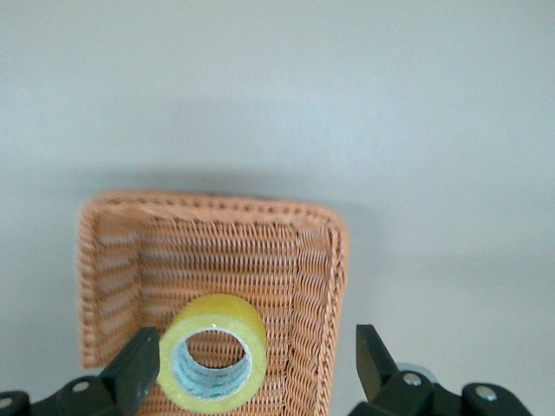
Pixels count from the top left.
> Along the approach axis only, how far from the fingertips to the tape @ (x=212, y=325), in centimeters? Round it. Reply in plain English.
16 cm forward.
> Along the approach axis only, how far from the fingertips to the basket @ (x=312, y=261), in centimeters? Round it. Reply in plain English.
17 cm forward.
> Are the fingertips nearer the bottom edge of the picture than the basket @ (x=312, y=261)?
Yes.
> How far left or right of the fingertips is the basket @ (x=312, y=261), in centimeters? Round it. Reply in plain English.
5 cm right, approximately.
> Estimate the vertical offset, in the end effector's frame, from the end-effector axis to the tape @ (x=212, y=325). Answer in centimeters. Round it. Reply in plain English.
Move 7 cm down.
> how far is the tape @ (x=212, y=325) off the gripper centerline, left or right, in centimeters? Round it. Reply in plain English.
Best guess: 5 cm left.
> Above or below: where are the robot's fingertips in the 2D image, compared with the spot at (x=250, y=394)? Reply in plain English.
The robot's fingertips appear above the spot at (x=250, y=394) in the 2D image.
